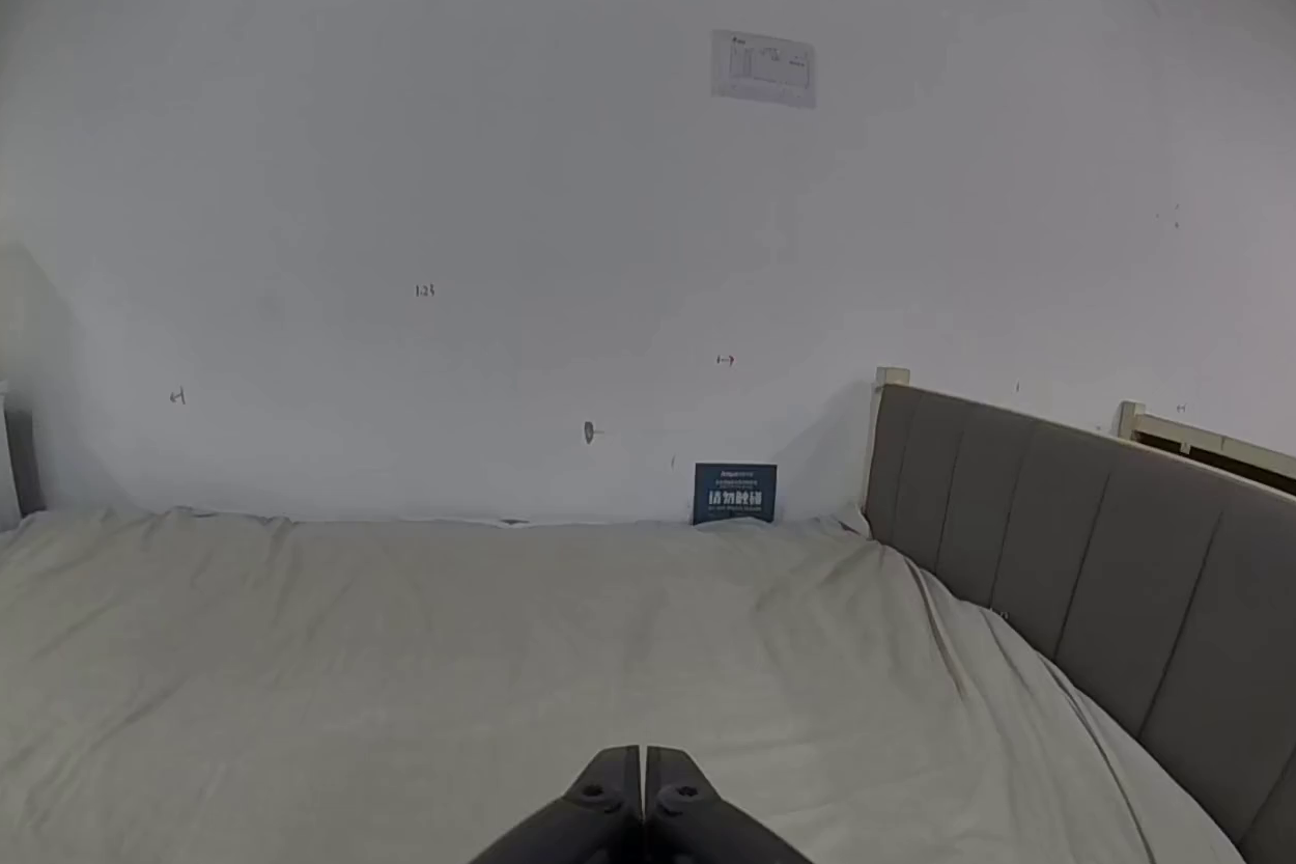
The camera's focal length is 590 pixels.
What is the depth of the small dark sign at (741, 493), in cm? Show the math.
True size ≈ 17.5 cm
Opposite edges: (695, 493), (775, 493)
Apparent size = 775 - 695 = 80 px
Depth = focal length * true size / apparent size = 590 * 17.5 / 80 = 129.1 cm
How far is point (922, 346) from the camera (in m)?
1.212
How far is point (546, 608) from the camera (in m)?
0.785
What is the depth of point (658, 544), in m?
1.060
